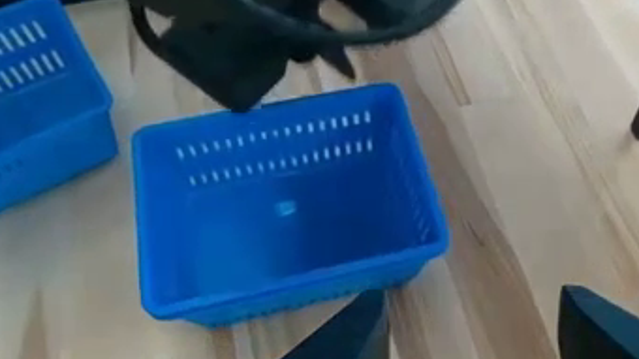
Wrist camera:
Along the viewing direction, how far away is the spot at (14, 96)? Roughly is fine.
Approximately 0.46 meters

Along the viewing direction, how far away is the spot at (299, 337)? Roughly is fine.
Approximately 0.35 meters

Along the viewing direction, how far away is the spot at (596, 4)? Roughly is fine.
Approximately 0.47 meters

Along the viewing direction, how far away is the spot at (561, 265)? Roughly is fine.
Approximately 0.36 meters

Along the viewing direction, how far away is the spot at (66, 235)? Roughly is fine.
Approximately 0.40 meters

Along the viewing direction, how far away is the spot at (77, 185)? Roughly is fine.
Approximately 0.42 meters

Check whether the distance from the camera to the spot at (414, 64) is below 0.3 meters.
No

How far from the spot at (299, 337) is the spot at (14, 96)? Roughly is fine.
Approximately 0.26 meters

